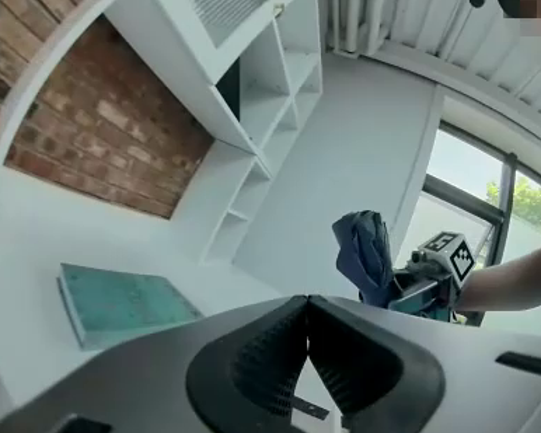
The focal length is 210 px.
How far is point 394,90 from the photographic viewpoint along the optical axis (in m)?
1.349

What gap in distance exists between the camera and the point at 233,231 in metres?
1.096

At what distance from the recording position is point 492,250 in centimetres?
118.3

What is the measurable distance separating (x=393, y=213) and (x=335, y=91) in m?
1.057

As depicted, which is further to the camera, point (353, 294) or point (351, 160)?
point (351, 160)

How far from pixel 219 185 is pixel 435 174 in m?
1.722

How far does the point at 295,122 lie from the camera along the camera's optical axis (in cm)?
106.0

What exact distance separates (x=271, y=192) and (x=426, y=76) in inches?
64.11

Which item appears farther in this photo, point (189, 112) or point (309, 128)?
point (309, 128)

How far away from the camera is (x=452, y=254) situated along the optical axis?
0.856 ft

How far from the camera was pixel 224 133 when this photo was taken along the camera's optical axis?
0.788m

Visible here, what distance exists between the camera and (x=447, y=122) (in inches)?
56.65

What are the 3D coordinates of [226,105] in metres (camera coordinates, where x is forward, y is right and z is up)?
(0.560, -0.133, 0.312)

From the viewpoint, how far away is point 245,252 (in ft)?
4.589

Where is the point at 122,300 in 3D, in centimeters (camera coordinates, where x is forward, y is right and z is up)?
(32.7, -25.4, -14.5)

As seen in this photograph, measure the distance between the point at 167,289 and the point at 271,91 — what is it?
86.1cm

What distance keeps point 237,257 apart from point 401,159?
1.307m

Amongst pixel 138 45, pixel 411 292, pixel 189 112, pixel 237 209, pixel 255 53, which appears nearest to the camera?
pixel 411 292

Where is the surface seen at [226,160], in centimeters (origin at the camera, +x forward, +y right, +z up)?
(88.1, -19.0, 23.4)

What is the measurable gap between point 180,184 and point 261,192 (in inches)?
15.70

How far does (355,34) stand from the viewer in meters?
1.128

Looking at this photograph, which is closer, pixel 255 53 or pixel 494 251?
pixel 255 53

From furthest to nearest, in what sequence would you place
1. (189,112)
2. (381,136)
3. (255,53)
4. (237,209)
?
(381,136) > (237,209) > (189,112) > (255,53)
